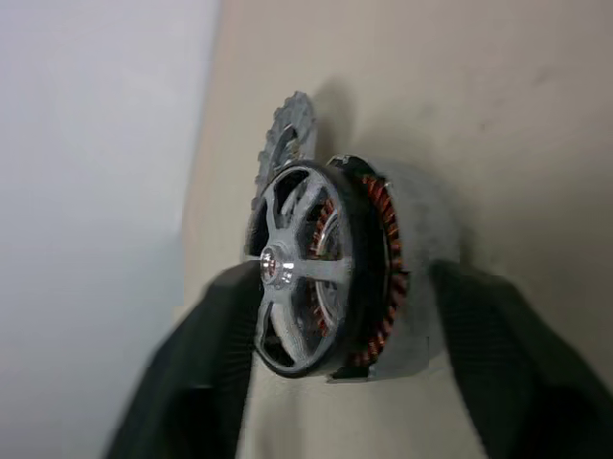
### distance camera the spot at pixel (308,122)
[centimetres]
19.5

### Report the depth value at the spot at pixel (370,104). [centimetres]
18.0

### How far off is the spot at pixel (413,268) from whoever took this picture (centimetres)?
10.6

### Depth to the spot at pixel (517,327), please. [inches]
2.6

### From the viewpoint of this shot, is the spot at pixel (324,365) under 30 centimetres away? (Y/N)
Y

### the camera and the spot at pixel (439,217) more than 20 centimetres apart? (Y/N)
N

